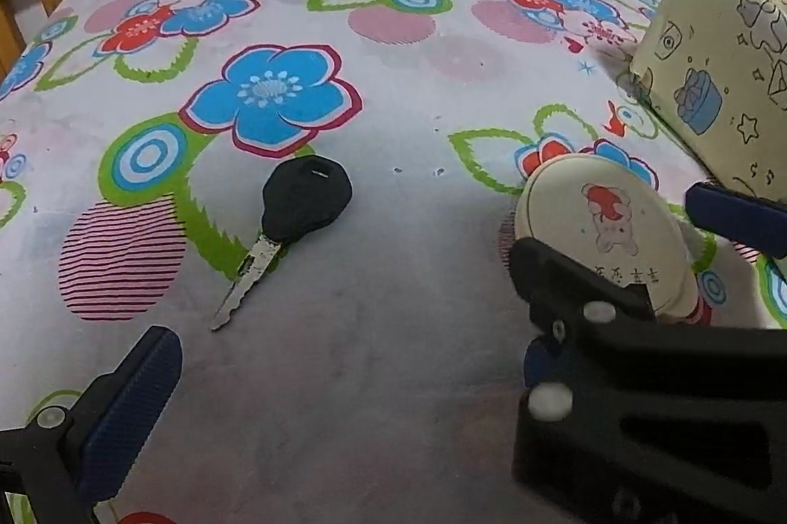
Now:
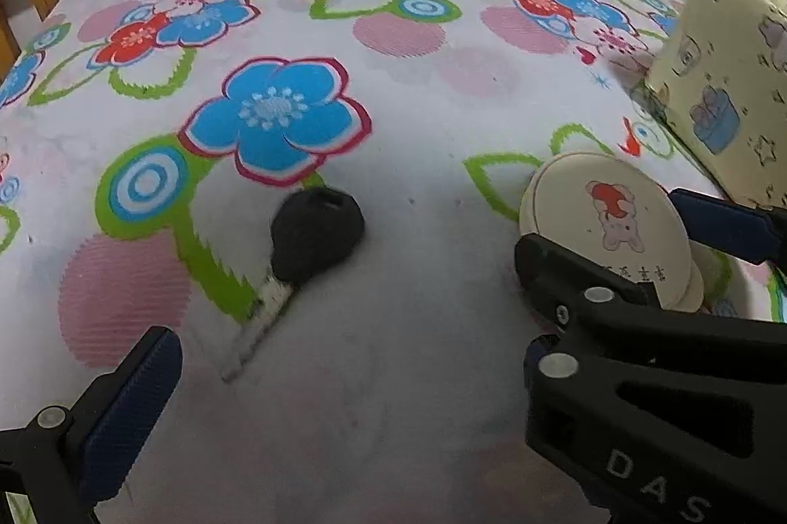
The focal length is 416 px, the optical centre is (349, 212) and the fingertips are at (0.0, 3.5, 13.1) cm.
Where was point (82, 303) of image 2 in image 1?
[83, 264]
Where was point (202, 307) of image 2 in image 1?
[195, 265]
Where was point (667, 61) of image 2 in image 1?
[650, 46]
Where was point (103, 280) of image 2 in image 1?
[104, 243]
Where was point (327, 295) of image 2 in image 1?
[315, 252]
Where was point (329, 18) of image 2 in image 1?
[325, 10]
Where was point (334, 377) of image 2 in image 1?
[320, 329]
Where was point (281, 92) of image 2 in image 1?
[277, 75]
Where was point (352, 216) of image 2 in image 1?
[340, 184]
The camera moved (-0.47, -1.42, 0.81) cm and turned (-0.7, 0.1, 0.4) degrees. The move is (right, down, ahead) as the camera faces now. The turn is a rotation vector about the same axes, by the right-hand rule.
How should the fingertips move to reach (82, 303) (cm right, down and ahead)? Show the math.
Match in image 1: (83, 264)
Lens distortion: too large to triangulate
Estimated depth ≈ 12.6 cm
Right of the camera ≈ -9.7 cm
Down from the camera ≈ 3.3 cm
Offset = (right, down, depth) - fingertips = (-9.7, 3.3, 12.6) - (0.0, 3.5, 13.1) = (-9.7, -0.2, -0.5) cm
Would the fingertips close on that exact spot? no
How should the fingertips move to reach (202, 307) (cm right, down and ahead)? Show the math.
Match in image 1: (195, 265)
Lens distortion: too large to triangulate
Estimated depth ≈ 12.7 cm
Right of the camera ≈ -4.8 cm
Down from the camera ≈ 3.1 cm
Offset = (right, down, depth) - fingertips = (-4.8, 3.1, 12.7) - (0.0, 3.5, 13.1) = (-4.8, -0.4, -0.4) cm
Would the fingertips close on that exact spot? maybe
